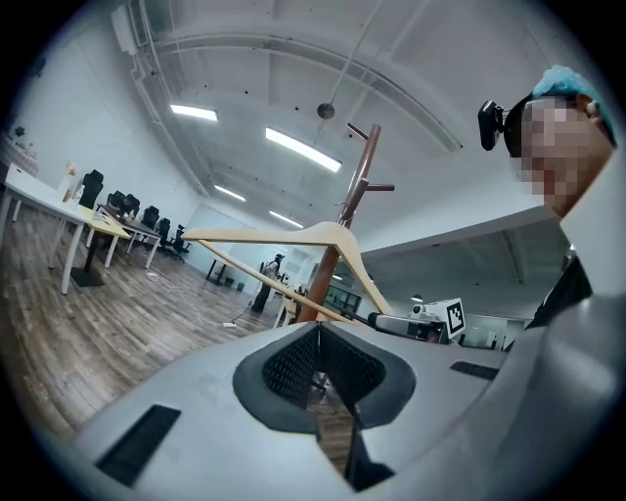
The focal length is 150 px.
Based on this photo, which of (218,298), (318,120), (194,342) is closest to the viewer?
(194,342)

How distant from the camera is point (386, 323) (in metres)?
0.22

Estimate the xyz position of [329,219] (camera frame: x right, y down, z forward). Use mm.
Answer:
(527, -1078, 5261)

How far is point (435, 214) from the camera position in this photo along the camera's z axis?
1.49 meters

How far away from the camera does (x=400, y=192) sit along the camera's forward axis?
2403mm

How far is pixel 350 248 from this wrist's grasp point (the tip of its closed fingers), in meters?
0.18

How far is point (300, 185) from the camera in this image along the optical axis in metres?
4.08

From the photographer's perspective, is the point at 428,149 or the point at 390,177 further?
the point at 390,177

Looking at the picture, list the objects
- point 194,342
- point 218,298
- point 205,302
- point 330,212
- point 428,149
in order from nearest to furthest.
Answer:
point 194,342, point 428,149, point 205,302, point 218,298, point 330,212

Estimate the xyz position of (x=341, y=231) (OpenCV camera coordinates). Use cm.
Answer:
(5.3, -3.5, 28.2)

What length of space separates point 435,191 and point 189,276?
5.44 m

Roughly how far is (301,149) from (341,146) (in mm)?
1013

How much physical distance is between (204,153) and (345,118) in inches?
186.88

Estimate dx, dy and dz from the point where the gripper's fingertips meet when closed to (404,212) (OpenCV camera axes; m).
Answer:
(1.426, -0.639, 2.004)

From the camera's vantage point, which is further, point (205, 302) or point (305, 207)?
point (305, 207)

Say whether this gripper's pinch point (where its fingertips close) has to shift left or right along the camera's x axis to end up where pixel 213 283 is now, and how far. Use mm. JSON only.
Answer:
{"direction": "left", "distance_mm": 3044}

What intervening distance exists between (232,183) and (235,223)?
1717 millimetres

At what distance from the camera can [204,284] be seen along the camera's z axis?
3.34m

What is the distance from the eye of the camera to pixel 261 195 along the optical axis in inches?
215.59

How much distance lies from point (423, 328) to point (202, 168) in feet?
19.67

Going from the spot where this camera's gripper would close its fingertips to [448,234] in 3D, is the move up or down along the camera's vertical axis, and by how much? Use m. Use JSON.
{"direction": "up", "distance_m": 0.215}

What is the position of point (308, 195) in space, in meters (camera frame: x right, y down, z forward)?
(-0.184, -1.683, 4.417)

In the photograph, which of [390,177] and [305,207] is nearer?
[390,177]

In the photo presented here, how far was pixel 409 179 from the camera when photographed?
223.9cm

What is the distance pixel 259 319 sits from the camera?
298.1cm

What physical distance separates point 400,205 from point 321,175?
201.4cm

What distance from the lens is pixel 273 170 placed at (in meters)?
3.85
